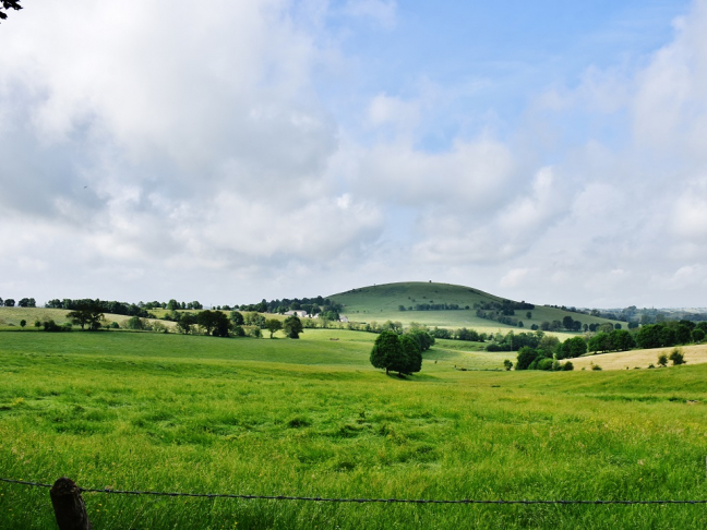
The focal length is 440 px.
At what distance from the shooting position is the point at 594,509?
7.52 metres

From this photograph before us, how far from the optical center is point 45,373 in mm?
30518

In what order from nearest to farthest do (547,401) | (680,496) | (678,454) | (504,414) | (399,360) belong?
(680,496), (678,454), (504,414), (547,401), (399,360)

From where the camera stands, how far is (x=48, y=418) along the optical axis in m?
15.3

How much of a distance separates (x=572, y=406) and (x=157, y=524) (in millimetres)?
22226

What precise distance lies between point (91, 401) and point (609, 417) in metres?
21.3

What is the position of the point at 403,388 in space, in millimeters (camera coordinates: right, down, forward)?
(3381, 8363, 29635)

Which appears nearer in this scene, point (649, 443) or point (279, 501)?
point (279, 501)

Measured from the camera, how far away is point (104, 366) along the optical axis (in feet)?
138

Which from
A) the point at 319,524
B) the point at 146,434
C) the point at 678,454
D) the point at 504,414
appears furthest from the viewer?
the point at 504,414

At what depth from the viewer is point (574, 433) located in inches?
514

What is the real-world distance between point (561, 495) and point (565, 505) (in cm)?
55

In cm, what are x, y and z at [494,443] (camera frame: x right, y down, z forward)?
(400, 503, 1229)

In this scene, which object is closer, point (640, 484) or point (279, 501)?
point (279, 501)

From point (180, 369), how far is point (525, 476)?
137 ft

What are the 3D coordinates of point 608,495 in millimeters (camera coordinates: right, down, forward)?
(4968, 4491, 8410)

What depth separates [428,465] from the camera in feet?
35.6

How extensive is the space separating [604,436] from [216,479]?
35.5 feet

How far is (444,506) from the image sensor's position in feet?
24.9

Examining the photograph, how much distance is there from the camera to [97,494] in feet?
23.2

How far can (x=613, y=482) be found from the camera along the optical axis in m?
8.84

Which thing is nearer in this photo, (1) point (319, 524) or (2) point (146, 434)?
(1) point (319, 524)

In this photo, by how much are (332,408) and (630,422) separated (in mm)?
11370
